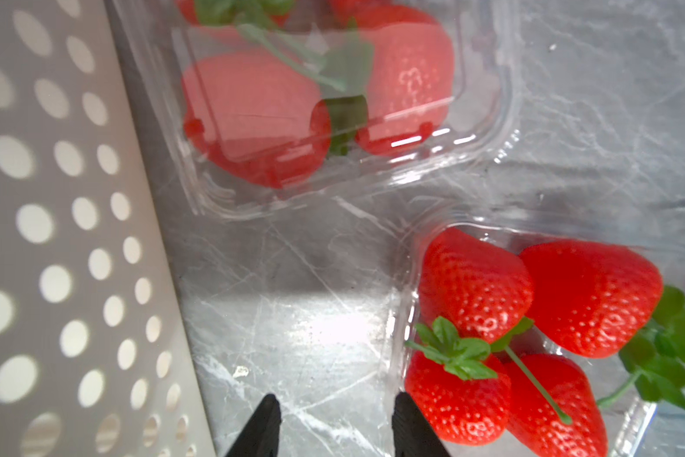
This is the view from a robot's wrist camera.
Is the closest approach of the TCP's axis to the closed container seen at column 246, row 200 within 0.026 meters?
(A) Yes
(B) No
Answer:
B
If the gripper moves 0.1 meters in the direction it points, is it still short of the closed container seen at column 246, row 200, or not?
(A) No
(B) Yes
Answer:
A
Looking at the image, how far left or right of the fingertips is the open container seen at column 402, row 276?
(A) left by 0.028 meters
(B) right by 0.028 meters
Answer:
B
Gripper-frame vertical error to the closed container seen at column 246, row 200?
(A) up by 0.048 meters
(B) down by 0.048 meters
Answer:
A
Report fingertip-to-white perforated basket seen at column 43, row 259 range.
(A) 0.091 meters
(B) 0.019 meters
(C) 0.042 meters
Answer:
A
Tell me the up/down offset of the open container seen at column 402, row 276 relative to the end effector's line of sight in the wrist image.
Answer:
up by 0.018 meters
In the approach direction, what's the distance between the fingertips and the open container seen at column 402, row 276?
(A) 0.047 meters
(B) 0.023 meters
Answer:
A
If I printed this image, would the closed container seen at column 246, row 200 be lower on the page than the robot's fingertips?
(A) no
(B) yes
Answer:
A
